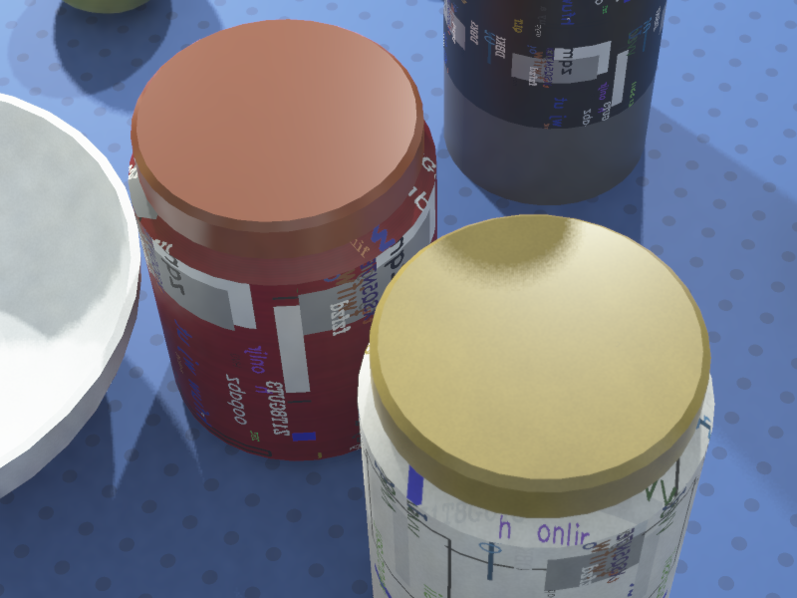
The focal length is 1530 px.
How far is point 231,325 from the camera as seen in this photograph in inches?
16.93

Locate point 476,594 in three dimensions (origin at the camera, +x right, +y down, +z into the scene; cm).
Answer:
(1.8, 6.8, 35.2)

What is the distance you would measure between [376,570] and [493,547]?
0.073 m

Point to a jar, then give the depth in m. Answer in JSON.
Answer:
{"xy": [278, 223], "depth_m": 0.399}

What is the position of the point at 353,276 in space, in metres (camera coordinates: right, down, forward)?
(-0.012, -0.006, 0.417)

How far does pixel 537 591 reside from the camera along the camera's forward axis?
34.6cm

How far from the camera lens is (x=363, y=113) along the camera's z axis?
16.62 inches

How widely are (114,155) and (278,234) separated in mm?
192

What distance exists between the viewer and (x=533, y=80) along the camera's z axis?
505 mm

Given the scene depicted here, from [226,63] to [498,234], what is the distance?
119mm

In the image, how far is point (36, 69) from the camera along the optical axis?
602 mm

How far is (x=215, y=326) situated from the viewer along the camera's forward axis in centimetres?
43.4

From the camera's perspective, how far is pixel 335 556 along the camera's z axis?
1.540ft

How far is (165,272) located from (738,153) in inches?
9.43

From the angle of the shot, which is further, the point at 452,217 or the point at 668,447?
the point at 452,217

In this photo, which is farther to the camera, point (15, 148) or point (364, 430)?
point (15, 148)

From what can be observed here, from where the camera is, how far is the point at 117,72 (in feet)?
1.970

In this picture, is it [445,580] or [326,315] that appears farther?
[326,315]
